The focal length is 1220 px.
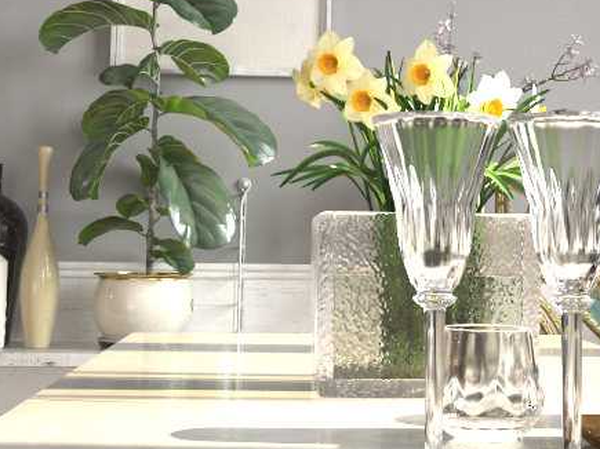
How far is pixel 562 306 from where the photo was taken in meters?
0.75

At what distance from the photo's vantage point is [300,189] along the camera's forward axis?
10.7ft

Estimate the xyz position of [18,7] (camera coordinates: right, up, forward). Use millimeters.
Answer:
(-742, 575, 3250)

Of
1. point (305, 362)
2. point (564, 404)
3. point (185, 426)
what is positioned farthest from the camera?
point (305, 362)

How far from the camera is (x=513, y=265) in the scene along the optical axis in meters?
1.14

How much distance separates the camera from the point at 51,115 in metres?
3.25

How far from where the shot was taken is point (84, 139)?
128 inches

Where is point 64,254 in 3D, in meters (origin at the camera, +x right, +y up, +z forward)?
(-0.61, -0.07, 3.24)

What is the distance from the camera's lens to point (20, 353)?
2936mm

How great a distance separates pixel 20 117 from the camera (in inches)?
128

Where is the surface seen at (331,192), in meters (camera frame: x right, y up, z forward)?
(0.09, 0.09, 3.26)

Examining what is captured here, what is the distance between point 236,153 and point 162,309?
0.51m

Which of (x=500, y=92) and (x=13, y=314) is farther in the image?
(x=13, y=314)

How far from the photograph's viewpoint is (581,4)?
3280 millimetres

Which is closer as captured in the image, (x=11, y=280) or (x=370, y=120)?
(x=370, y=120)

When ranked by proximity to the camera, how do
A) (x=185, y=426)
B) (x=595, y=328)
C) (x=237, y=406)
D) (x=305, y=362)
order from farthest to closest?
(x=595, y=328) > (x=305, y=362) > (x=237, y=406) > (x=185, y=426)

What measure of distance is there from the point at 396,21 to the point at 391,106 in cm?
216

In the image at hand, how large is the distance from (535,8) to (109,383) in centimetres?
229

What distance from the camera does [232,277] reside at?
324 cm

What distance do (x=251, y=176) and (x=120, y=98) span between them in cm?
40

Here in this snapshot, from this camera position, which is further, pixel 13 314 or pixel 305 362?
pixel 13 314

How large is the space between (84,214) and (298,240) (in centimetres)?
56

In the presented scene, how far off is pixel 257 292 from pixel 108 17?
810 millimetres
